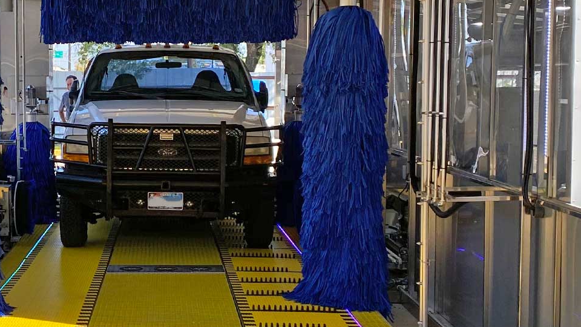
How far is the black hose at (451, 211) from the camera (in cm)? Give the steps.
Opposite edges: (428, 205), (469, 202)
Physical size ≈ 23.0 cm
Size in pixels = sqrt((469 - 428)^2 + (205 - 202)^2) = 41 px
Focal length ≈ 980 px
Distance from the camera = focal length * physical size / size in pixels = 980 * 23.0 / 41 = 549.8 cm
